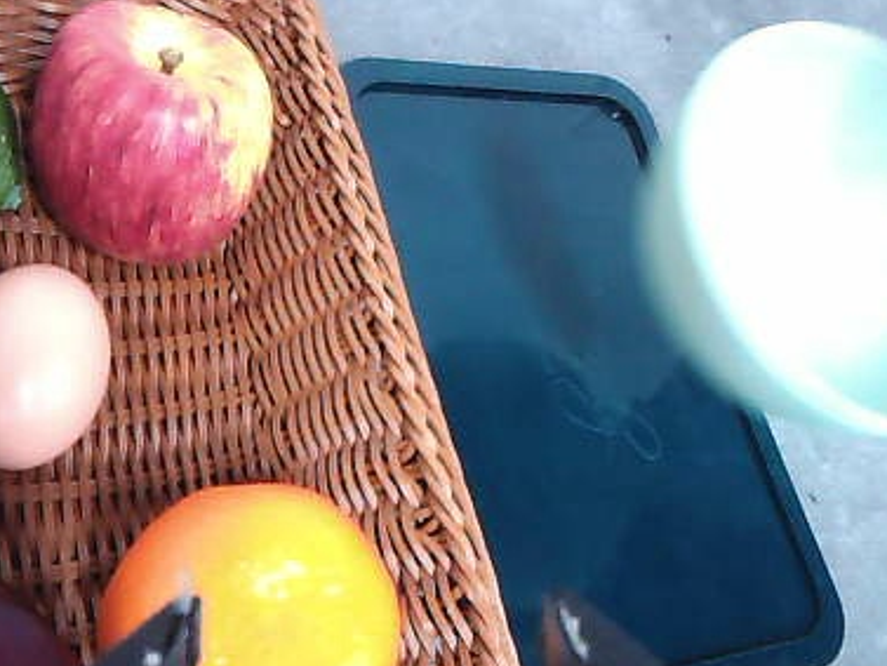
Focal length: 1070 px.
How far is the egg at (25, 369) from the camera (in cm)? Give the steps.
Actual size ≈ 5.6 cm
Opposite edges: (25, 267), (25, 467)
Apparent size = 467 - 267 = 200 px
Distance from the camera = focal length · actual size / apparent size = 1070 · 5.6 / 200 = 30.0 cm
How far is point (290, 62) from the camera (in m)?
0.362
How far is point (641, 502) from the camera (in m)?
0.412
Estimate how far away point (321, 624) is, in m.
0.265
